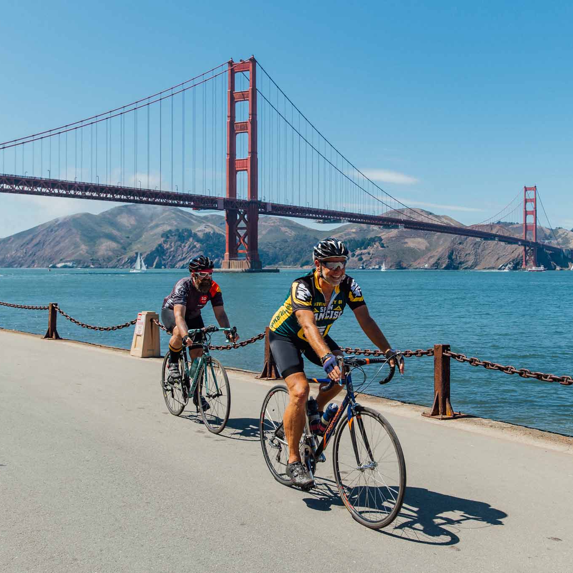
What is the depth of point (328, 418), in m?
4.328
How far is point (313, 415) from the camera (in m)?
4.430
